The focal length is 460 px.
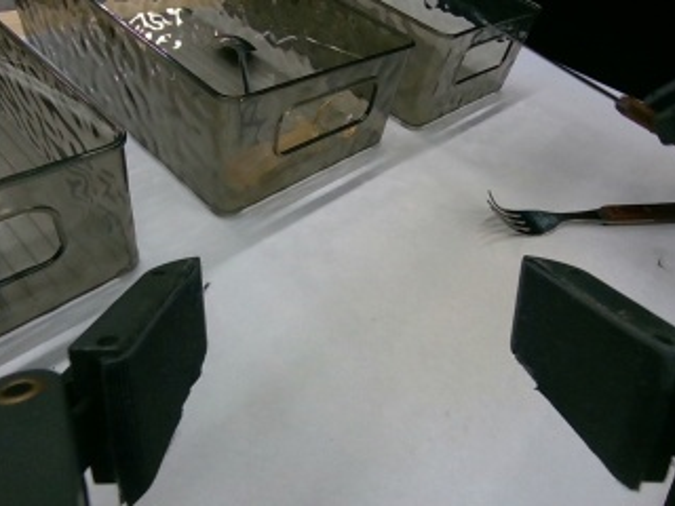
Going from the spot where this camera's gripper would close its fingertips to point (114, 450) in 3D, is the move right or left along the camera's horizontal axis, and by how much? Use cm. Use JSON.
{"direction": "left", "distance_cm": 3.9}

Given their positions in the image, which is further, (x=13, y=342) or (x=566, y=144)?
(x=566, y=144)

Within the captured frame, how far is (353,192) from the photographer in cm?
30.1

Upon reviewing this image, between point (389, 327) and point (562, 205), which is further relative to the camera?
point (562, 205)

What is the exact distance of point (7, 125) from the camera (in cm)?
27.7

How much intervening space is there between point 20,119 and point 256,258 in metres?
0.167

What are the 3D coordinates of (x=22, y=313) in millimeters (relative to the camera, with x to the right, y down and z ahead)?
(-132, 25, 186)

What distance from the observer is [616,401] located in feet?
0.240

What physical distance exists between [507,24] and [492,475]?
1.089ft

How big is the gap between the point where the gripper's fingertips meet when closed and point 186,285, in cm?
4.5

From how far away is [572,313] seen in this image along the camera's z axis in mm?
82

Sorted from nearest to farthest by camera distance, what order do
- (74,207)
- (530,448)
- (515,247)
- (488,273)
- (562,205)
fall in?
(74,207)
(530,448)
(488,273)
(515,247)
(562,205)

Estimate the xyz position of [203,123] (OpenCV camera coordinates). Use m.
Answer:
(-0.067, -0.065, 0.226)

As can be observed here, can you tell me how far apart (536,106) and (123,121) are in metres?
0.369

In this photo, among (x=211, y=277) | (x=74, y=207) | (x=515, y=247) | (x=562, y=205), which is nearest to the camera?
(x=74, y=207)

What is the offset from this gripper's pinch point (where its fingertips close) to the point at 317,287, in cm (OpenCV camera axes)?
(-1.7, 1.1, 12.9)

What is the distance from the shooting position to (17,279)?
0.574 ft

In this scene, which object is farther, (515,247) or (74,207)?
(515,247)

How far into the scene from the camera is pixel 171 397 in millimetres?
80

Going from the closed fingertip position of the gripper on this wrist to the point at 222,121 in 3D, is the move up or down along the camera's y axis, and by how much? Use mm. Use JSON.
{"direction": "up", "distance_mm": 70}

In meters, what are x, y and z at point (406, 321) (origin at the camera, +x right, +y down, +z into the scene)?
(0.035, 0.036, 0.239)

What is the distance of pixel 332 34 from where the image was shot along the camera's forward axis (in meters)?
0.337

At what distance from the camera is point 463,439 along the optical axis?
7.92 inches

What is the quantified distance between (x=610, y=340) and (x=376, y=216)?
8.71 inches

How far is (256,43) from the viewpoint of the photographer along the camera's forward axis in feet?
1.315

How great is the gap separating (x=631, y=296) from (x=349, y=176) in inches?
7.61

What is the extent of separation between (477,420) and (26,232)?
0.236 m
